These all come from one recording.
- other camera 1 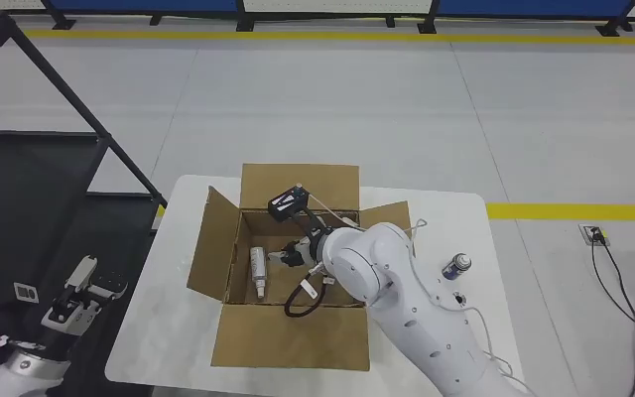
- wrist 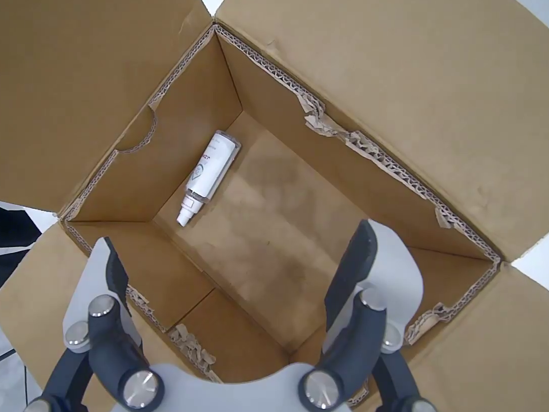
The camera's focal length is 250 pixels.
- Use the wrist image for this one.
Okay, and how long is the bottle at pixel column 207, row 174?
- 0.140 meters.
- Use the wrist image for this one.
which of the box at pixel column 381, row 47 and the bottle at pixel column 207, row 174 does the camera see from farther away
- The bottle.
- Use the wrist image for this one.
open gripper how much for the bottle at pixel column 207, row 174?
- 0.040 meters.
